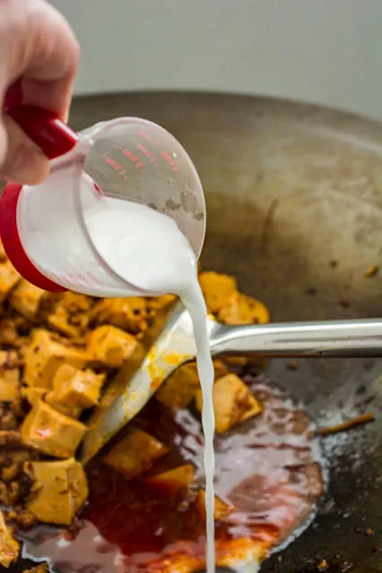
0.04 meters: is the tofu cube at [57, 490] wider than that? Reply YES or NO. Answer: NO.
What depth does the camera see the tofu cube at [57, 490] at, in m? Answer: I'd estimate 0.351 meters.
